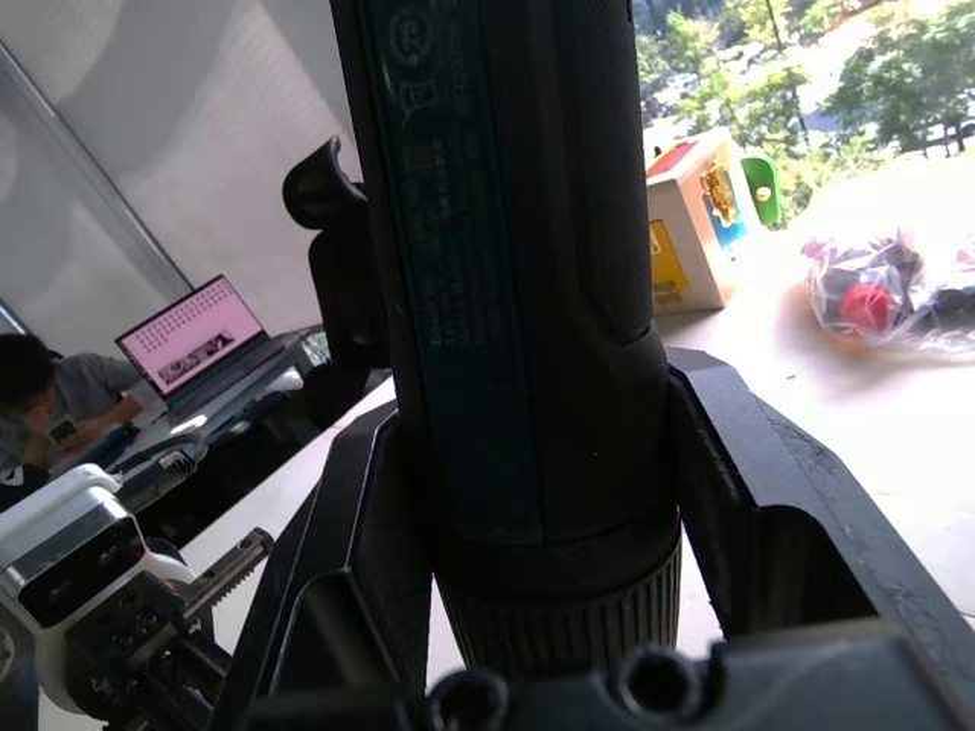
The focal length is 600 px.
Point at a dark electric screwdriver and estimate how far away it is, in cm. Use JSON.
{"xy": [495, 107], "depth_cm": 6.2}
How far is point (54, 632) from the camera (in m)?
0.229
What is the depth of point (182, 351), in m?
1.599
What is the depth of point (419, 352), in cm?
7.2
